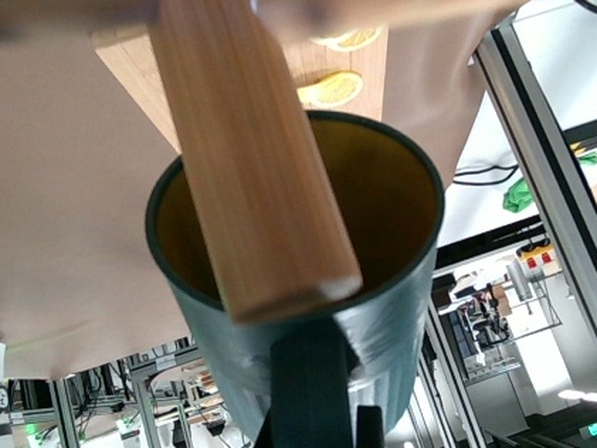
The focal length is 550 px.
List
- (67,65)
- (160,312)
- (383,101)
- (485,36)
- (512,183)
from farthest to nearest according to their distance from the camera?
1. (160,312)
2. (512,183)
3. (383,101)
4. (485,36)
5. (67,65)

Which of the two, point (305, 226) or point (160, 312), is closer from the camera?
point (305, 226)

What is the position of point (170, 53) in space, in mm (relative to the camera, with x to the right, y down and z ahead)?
(-23, -31, 104)

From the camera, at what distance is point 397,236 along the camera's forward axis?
0.169 m

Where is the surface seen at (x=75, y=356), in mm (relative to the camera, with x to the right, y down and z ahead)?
(-594, 358, 1530)

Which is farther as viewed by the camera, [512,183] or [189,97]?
[512,183]

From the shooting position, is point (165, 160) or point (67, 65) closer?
point (67, 65)

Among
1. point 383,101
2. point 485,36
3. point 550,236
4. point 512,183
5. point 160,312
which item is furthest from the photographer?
point 160,312

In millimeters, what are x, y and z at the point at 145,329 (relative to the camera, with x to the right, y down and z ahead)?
(-402, 281, 1494)

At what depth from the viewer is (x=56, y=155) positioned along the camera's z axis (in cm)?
58.1

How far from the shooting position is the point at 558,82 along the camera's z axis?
0.806m

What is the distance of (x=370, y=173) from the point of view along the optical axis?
0.548 ft

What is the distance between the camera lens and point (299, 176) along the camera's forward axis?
95mm

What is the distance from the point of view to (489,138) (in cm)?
93.3

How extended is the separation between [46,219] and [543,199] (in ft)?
1.909

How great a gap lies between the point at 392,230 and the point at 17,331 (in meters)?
1.146

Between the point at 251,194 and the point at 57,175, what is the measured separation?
0.581 m

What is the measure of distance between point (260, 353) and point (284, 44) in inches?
2.70

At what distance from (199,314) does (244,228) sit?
47 millimetres

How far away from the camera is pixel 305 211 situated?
0.304 feet

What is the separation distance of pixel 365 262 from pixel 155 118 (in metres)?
0.408

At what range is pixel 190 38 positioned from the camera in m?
0.102

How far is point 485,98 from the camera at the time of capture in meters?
0.756
